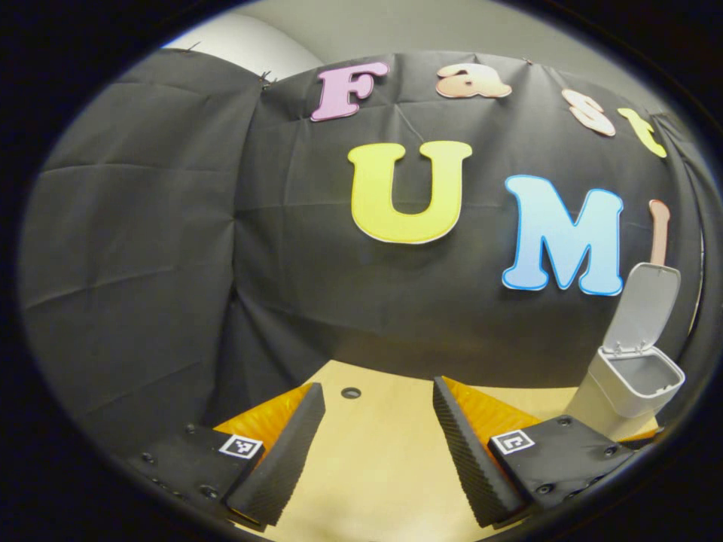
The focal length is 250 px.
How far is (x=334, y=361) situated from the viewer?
0.828 metres

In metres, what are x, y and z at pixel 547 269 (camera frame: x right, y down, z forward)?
(0.480, -0.008, 0.492)

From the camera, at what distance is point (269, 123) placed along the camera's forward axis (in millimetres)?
809

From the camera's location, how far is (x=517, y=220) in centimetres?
51.6

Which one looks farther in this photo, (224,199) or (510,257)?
(224,199)

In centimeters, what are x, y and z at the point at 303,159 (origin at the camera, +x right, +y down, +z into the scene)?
(-20.9, -44.9, 75.4)

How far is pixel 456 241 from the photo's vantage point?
591mm

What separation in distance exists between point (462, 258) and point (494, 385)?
461 mm

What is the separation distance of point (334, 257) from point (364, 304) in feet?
0.615

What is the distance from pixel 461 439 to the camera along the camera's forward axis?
0.073 meters

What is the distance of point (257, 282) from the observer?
887 millimetres

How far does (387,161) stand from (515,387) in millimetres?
885

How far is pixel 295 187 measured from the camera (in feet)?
2.538

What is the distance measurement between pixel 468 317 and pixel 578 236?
408mm

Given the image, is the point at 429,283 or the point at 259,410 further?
the point at 429,283

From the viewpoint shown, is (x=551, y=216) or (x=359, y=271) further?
(x=359, y=271)

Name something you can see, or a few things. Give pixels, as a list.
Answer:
- black cloth wall (142,248)

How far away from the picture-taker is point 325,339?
0.804 m
